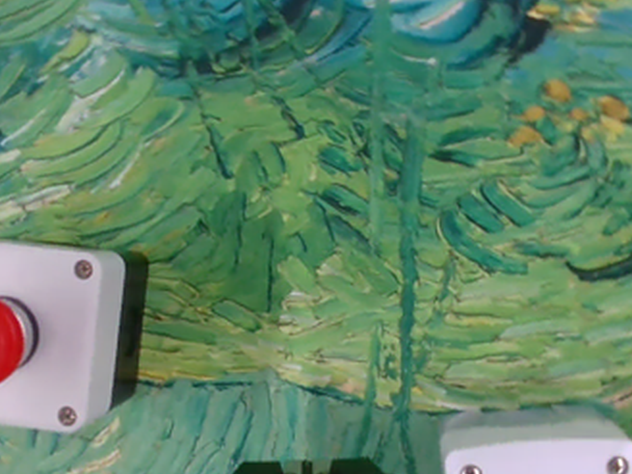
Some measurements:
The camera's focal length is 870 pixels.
Determine the distance from the surface at (130, 0) to the surface at (394, 446). Answer in a sentence.
Answer: The direct distance between the surface at (130, 0) and the surface at (394, 446) works out to 24.2 cm.
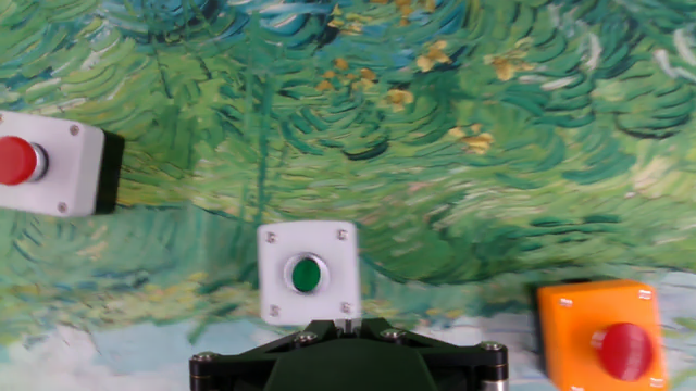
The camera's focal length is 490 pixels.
Determine the distance from the surface at (499, 323) to the surface at (263, 66). Answer in a sentence.
Answer: The direct distance between the surface at (499, 323) and the surface at (263, 66) works out to 30.6 cm.
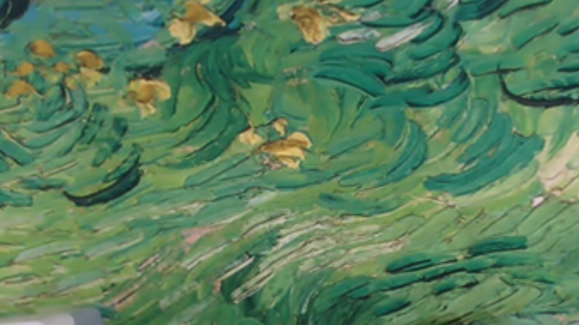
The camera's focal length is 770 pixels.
Determine the distance from the surface at (475, 96) to the surface at (538, 289). Answer in a sentence.
Answer: The direct distance between the surface at (475, 96) and the surface at (538, 289) works out to 10.8 cm.
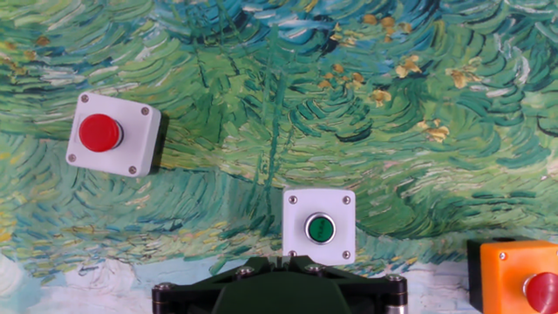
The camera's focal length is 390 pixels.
Determine the distance from the surface at (18, 156) to the surface at (133, 130). Answer in a sentence.
Answer: The direct distance between the surface at (18, 156) and the surface at (133, 130) works out to 16.5 cm.
